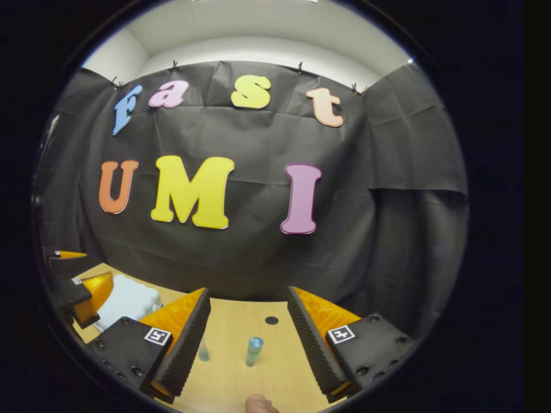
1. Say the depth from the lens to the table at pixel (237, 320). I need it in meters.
0.560 m
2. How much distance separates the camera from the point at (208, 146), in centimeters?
70.3 cm
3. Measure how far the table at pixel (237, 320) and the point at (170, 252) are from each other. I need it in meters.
0.441 m
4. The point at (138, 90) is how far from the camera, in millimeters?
653 mm
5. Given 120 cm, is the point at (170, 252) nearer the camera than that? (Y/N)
Y
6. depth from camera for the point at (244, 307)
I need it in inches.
26.3 in
